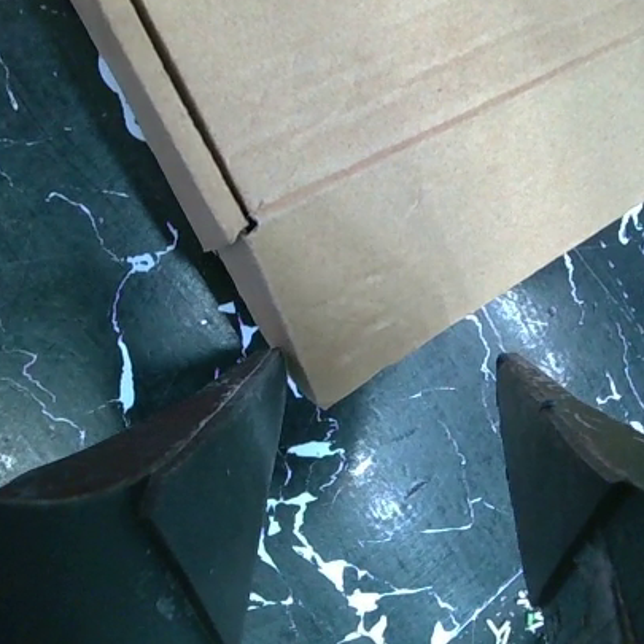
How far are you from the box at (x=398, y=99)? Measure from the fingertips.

Approximately 62 millimeters

